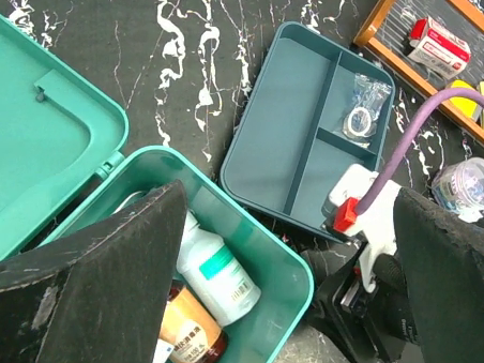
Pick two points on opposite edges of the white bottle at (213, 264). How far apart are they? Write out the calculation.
Physical size ≈ 4.3 cm
Opposite edges: (188, 284), (231, 251)
Size in pixels = √((231 − 188)² + (284 − 251)²) = 54 px
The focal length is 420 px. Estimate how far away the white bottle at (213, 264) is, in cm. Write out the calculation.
Distance = focal length × physical size ÷ size in pixels = 420 × 4.3 ÷ 54 = 33.4 cm
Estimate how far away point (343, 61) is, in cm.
50.4
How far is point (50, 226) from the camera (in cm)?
29.7
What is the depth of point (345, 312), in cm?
30.0
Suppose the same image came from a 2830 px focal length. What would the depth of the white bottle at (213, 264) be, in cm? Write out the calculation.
Distance = focal length × physical size ÷ size in pixels = 2830 × 4.3 ÷ 54 = 225.4 cm
